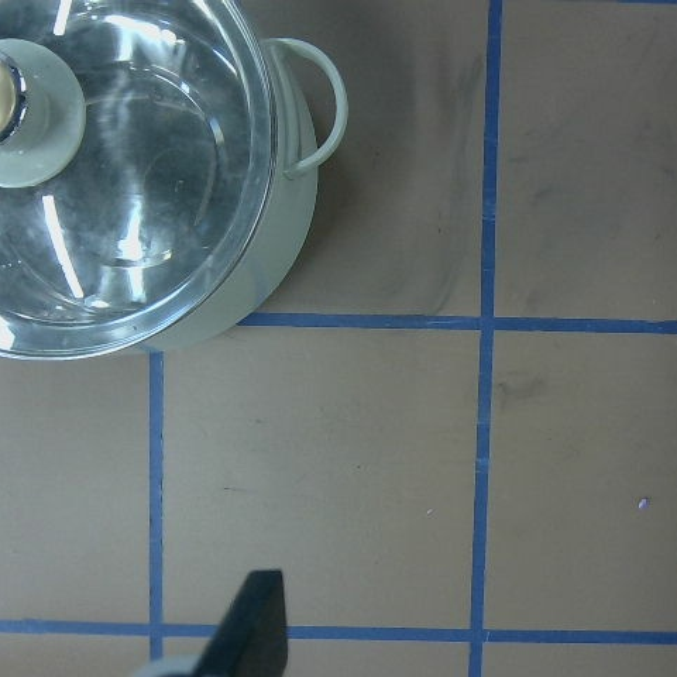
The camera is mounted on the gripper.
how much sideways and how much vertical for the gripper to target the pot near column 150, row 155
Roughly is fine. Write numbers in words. eighteen centimetres to the left, fifteen centimetres up
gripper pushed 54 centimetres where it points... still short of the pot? no
